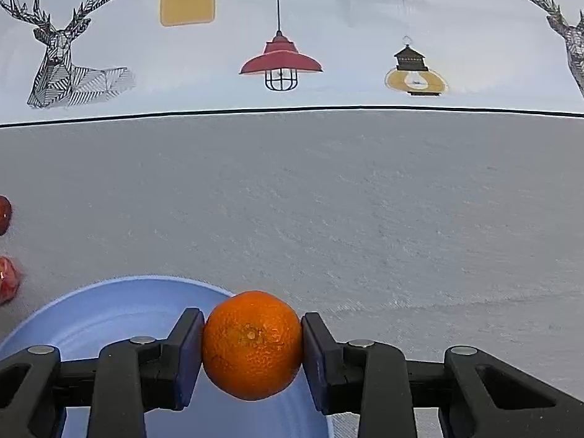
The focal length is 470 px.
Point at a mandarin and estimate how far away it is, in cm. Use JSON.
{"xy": [253, 345], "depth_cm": 12.3}
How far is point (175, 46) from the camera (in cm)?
47.0
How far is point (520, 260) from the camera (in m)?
0.289
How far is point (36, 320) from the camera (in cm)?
25.3
